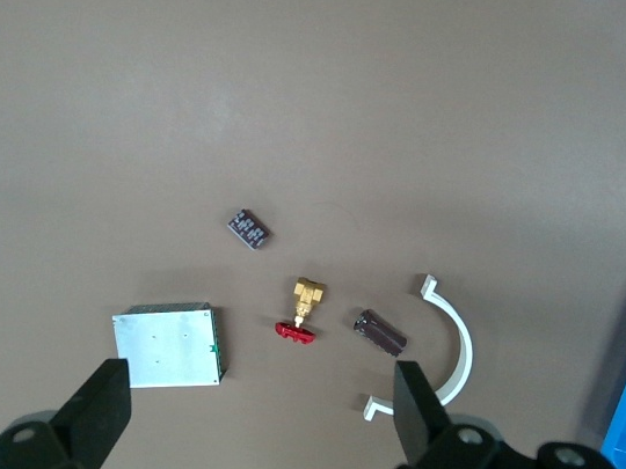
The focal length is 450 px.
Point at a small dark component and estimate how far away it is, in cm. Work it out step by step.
Pixel: (370, 325)
Opposite edges: (358, 317), (404, 348)
Apparent size = sqrt((404 - 358)^2 + (348 - 317)^2) = 55 px
Real size ≈ 6.7 cm
Distance from the camera = focal length * real size / apparent size = 450 * 6.7 / 55 = 54.8 cm
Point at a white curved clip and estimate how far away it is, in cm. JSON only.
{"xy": [455, 383], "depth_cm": 55.0}
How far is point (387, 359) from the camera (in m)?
0.575
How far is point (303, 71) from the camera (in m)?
0.545
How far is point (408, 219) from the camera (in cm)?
55.2
